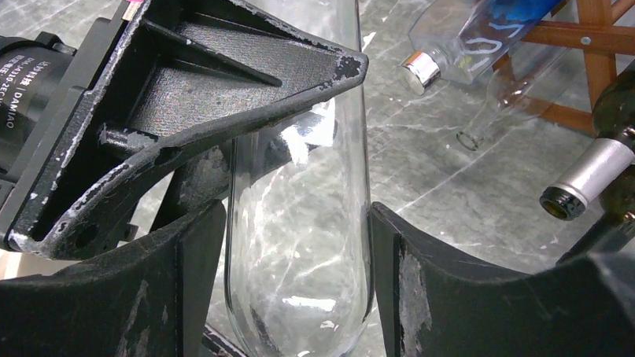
### Is it the labelled green bottle at <611, 233> or the wine bottle at <608, 156> that's closer to the gripper fingers?
The wine bottle.

### fingertips—the rack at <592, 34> distance?
0.303 m.

